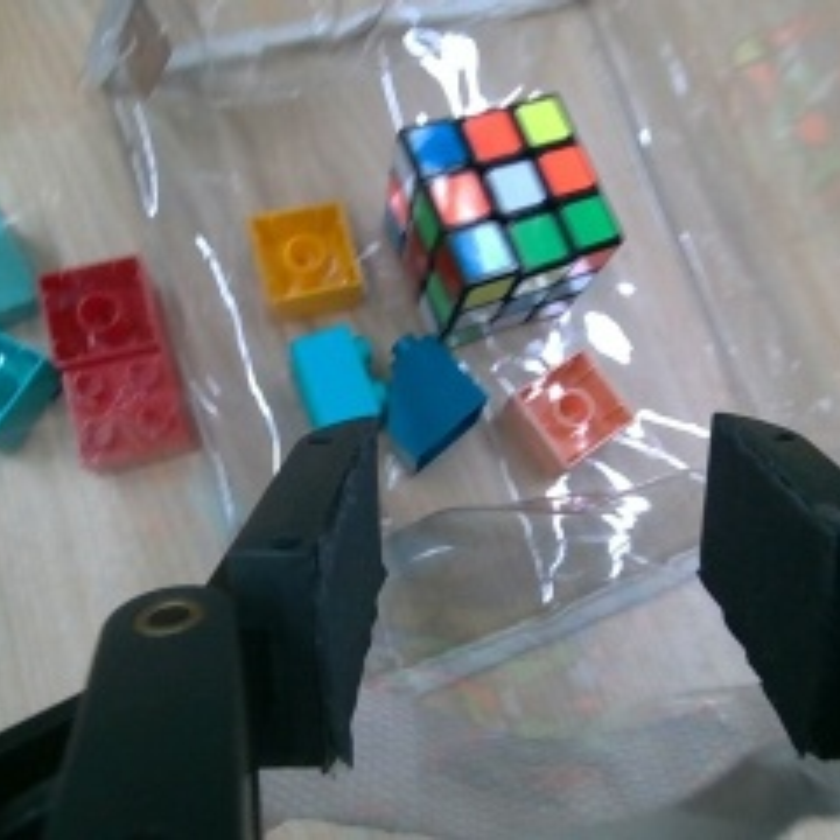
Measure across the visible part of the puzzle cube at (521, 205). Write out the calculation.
Real size ≈ 6.8 cm
Opposite edges: (404, 254), (595, 175)
Size in pixels = sqrt((595 - 404)^2 + (254 - 175)^2) = 207 px
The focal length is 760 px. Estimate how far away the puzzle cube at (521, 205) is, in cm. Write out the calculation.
Distance = focal length * real size / size in pixels = 760 * 6.8 / 207 = 25.0 cm
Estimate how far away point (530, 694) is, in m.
0.26
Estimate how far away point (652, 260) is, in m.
0.30
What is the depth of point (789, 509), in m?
0.08
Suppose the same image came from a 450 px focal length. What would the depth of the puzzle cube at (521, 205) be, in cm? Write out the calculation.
Distance = focal length * real size / size in pixels = 450 * 6.8 / 207 = 14.8 cm
